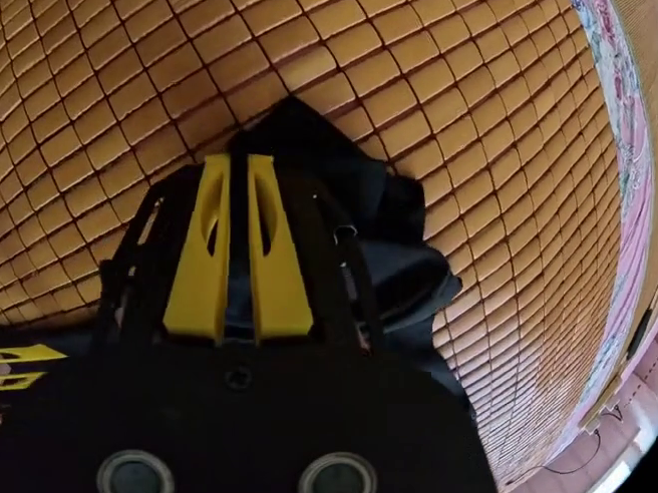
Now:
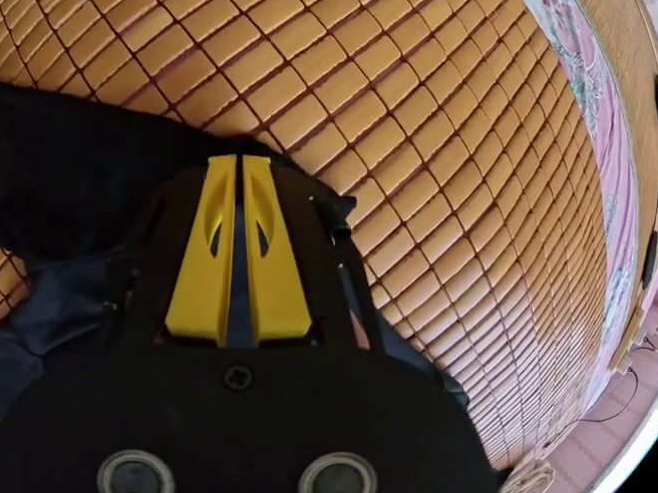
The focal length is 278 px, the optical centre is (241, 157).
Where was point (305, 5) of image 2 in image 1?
[442, 54]
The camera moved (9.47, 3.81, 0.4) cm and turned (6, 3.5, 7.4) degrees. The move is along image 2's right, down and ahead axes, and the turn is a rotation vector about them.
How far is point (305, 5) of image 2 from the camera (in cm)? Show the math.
Same point in image 1: (442, 54)
Lens distortion: too large to triangulate
Depth by eye ≈ 20.6 cm
